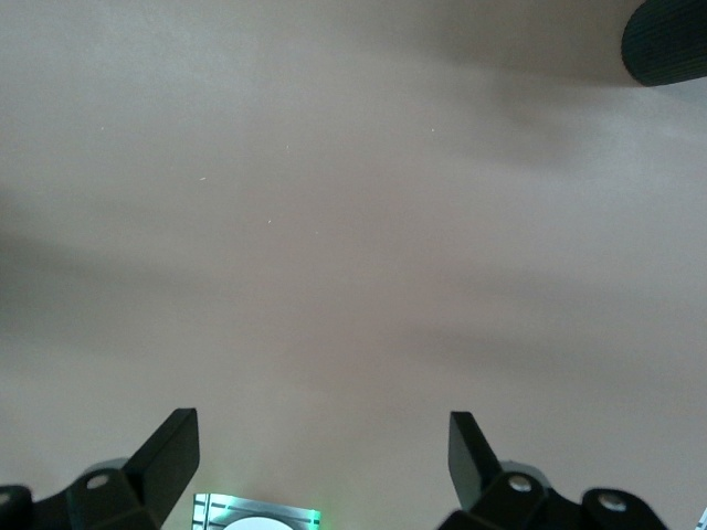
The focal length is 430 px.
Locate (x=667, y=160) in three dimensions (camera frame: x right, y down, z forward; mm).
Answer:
(375, -128, 510)

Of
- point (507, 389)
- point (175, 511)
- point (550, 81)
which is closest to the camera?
point (550, 81)

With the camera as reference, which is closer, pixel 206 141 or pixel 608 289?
pixel 206 141

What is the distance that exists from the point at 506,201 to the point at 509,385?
25.9 centimetres

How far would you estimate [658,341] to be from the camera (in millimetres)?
574

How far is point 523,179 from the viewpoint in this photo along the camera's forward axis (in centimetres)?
51.9

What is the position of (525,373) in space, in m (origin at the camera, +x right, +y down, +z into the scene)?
(0.234, 0.149, 0.590)

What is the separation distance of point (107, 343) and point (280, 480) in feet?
1.057

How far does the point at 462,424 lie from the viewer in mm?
135

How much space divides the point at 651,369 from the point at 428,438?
32.4cm

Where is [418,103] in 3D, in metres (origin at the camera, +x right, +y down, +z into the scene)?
(0.072, -0.191, 0.497)

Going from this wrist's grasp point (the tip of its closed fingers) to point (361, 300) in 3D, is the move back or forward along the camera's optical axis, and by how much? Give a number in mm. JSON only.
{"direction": "forward", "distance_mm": 401}

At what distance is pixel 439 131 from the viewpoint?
50.5 cm

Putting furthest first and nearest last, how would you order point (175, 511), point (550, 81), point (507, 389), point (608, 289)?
point (175, 511), point (507, 389), point (608, 289), point (550, 81)

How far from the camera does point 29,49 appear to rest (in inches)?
19.19

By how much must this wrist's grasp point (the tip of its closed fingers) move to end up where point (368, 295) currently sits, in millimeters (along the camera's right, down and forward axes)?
(27, -22, 399)

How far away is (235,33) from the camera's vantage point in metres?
0.479

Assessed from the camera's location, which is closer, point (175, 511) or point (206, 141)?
point (206, 141)

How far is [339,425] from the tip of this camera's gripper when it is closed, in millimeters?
486

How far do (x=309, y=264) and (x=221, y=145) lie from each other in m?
0.181

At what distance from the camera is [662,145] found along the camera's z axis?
506 mm

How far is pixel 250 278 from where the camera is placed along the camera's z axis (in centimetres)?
55.9

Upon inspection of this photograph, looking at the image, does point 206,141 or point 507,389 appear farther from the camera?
point 507,389

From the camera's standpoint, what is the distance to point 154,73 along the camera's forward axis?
0.492m

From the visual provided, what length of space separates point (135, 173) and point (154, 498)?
494 millimetres

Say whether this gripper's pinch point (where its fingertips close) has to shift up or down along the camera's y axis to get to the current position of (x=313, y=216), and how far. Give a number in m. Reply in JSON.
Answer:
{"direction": "up", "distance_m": 0.122}

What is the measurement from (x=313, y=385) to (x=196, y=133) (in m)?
0.365
